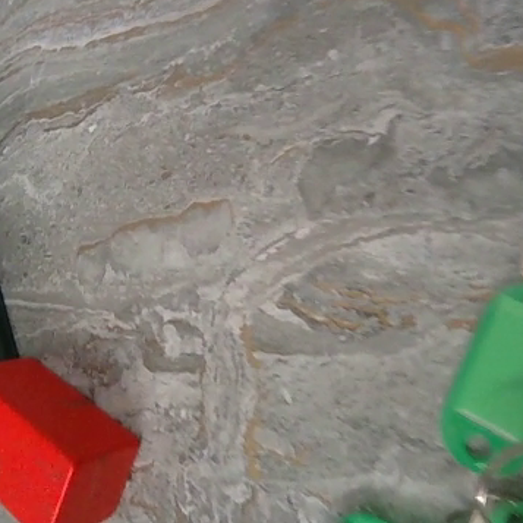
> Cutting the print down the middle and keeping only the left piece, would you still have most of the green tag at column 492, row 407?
No.
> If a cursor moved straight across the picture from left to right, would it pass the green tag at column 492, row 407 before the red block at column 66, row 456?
No.
